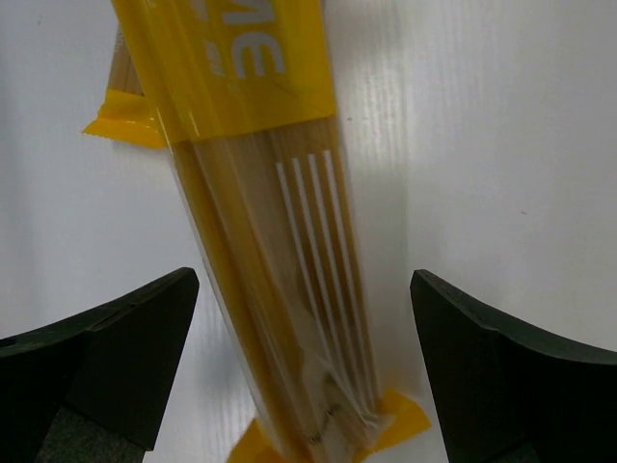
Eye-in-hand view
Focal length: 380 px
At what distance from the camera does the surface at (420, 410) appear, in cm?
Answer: 17.8 centimeters.
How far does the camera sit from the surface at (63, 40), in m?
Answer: 0.190 meters.
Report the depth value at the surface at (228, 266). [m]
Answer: 0.109 meters.
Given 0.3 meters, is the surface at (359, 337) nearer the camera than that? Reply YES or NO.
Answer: YES.
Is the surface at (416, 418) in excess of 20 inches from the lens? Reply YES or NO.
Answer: NO.
